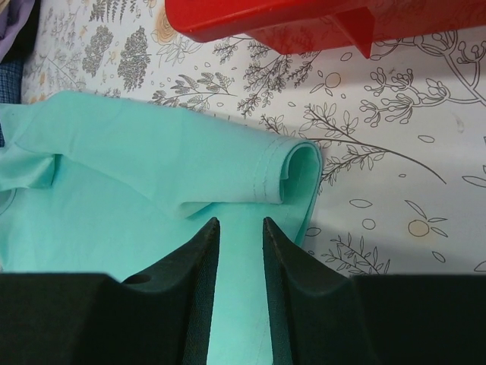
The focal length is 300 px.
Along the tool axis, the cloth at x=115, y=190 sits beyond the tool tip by 112 mm.
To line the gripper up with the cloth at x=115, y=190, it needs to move 131 mm to the left.
